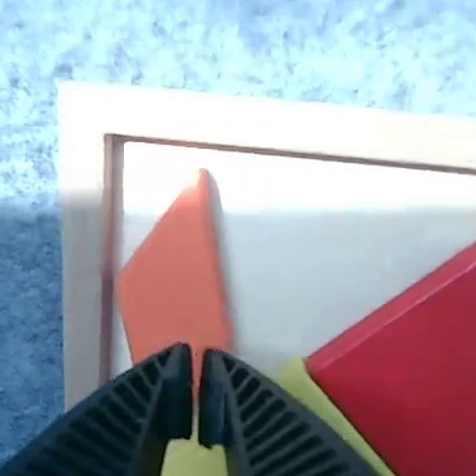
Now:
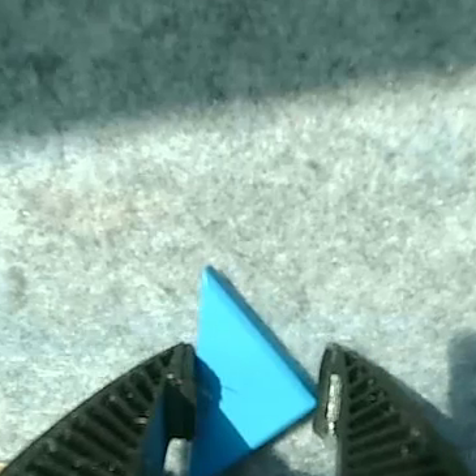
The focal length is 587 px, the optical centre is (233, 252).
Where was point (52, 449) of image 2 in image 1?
on the gripper
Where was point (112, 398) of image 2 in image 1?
on the gripper
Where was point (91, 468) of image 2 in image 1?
on the gripper
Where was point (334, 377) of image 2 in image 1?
on the gripper
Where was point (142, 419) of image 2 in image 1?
on the gripper
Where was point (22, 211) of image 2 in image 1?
out of view
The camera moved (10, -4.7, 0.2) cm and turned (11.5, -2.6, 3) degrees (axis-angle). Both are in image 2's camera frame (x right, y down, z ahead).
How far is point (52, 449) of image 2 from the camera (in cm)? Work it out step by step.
In image 1: it moves with the camera, so can't triangulate
Estimated depth ≈ 9.1 cm
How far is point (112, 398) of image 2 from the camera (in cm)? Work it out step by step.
In image 1: it moves with the camera, so can't triangulate
Estimated depth ≈ 10.4 cm
